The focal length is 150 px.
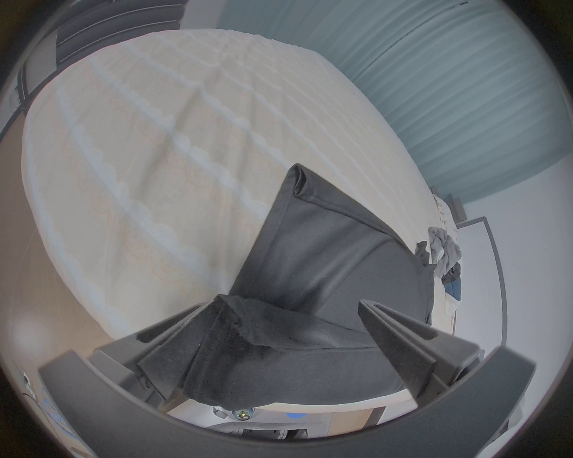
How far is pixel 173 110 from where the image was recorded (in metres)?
0.123

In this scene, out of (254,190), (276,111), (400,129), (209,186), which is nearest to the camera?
(209,186)

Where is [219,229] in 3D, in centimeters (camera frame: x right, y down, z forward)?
(-5.7, 0.0, 12.7)

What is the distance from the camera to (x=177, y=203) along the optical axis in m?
0.112

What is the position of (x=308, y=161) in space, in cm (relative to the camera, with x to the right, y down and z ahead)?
(3.3, -9.8, 21.2)

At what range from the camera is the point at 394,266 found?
0.250m

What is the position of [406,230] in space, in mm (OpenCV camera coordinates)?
(327, 4, 354)

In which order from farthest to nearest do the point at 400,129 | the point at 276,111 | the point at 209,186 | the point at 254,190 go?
the point at 400,129 > the point at 276,111 > the point at 254,190 > the point at 209,186

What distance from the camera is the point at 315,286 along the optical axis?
0.487 feet

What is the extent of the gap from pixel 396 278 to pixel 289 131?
1.039ft

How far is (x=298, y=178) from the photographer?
0.570 ft

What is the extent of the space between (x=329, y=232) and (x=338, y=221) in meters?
0.025

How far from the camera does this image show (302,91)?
285 millimetres

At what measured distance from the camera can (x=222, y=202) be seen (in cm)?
13.3

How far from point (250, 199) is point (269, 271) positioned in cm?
7.2

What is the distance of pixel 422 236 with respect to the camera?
0.450m

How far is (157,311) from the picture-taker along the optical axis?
85 millimetres

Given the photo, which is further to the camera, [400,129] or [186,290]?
[400,129]

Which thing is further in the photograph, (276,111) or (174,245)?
(276,111)

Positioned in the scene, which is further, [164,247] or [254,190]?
[254,190]

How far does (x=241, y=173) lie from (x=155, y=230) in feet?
0.317

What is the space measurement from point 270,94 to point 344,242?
27.3 centimetres

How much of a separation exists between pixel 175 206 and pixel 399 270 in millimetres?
363
